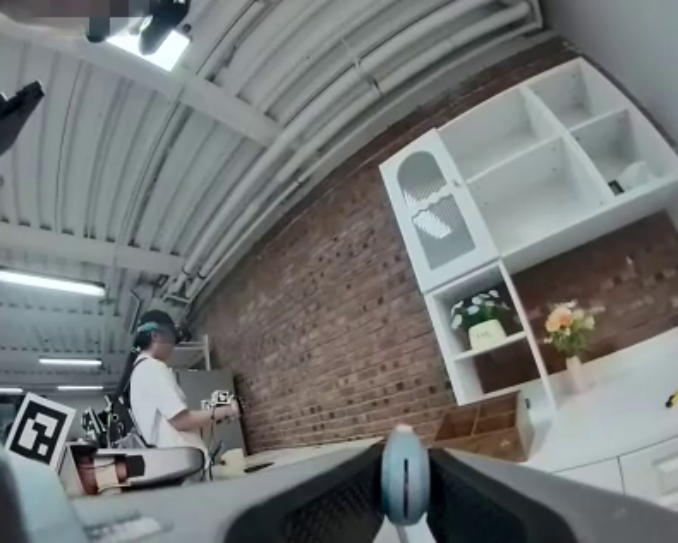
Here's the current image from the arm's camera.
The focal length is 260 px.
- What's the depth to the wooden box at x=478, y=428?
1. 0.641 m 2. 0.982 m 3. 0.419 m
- 3.
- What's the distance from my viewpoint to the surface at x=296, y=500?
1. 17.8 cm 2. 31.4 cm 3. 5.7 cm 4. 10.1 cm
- 3.
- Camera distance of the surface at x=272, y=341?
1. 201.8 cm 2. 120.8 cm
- 1.
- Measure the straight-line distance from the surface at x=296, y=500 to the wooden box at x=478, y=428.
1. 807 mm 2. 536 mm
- 2.
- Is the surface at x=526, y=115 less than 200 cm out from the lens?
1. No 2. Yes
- 2.
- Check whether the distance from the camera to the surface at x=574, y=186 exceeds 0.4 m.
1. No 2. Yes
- 2.
